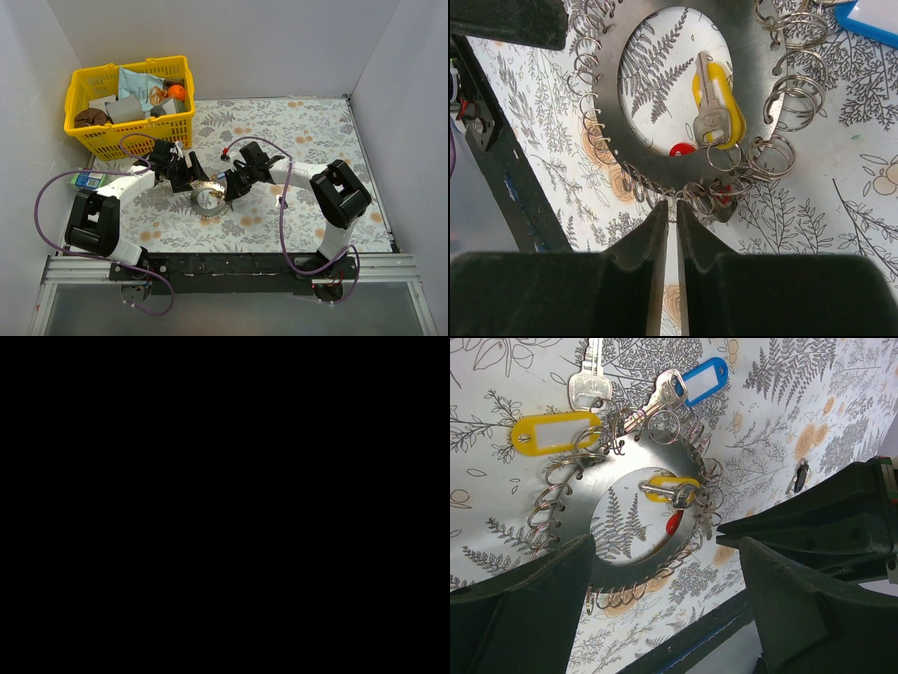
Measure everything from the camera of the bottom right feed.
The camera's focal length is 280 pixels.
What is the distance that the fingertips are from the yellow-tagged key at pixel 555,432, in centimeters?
8.5 centimeters
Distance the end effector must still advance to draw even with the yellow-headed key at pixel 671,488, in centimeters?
7.3 centimeters
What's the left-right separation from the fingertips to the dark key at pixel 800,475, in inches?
right: 7.1 inches
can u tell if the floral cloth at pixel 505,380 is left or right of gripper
left
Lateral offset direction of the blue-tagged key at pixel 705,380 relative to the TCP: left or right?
right
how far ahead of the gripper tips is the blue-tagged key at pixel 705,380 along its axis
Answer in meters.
0.117 meters
